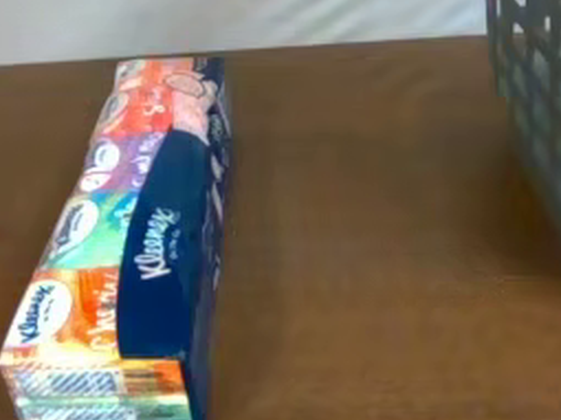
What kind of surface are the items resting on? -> They are resting on a plain brown surface.
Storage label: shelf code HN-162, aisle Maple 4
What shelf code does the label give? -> The label gives the shelf code HN-162.
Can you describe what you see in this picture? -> A long, colourful Kleenex pack with a dark blue section lies on the left side of a brown surface. Part of a grey container with holes in its side shows at the right edge. Something pale white runs along the top of the view, behind the surface.
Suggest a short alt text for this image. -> Kleenex pack beside a grey perforated container
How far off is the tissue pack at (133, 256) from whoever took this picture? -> 302 mm
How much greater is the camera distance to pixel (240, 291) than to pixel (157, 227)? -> 50 mm
